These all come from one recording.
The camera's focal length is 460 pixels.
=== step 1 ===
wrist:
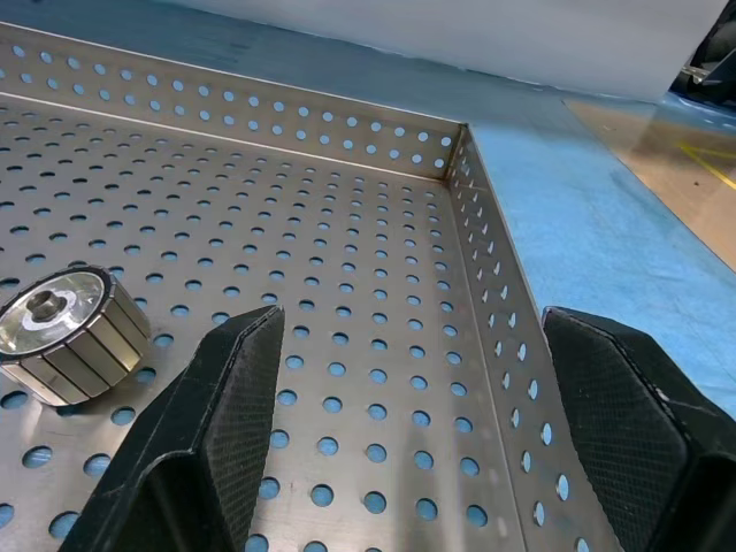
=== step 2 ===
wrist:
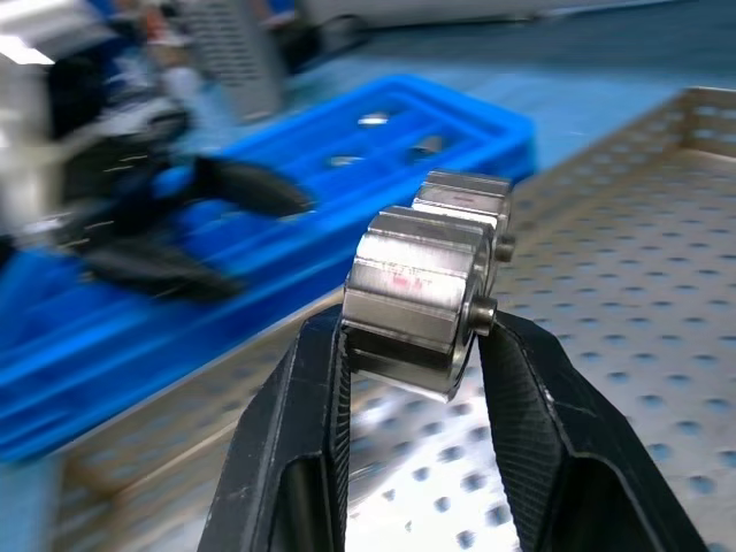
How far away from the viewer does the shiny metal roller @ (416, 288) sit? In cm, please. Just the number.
8.3
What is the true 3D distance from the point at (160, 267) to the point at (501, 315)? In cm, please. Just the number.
14.7
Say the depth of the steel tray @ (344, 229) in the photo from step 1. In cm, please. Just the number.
22.5
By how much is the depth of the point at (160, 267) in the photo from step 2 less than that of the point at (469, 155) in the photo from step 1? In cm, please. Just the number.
5.9
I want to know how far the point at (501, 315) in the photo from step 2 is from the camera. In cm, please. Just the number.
8.9
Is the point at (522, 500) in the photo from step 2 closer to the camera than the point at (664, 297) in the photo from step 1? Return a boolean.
true
